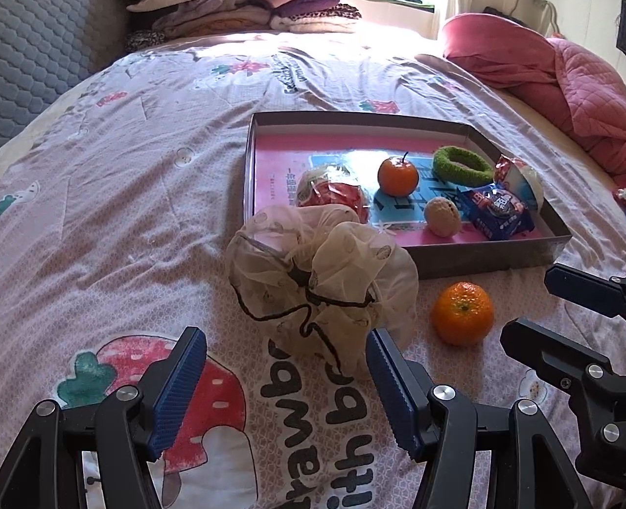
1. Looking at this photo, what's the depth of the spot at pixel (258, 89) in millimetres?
436
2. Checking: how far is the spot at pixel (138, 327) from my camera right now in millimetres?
164
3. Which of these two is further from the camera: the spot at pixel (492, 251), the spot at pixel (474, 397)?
spot at pixel (492, 251)
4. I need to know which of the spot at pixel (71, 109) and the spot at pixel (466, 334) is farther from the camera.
spot at pixel (71, 109)
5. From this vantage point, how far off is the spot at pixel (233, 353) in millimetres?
161
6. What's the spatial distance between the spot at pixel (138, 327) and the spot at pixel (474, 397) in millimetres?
214
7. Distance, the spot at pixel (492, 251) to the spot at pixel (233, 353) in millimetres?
194
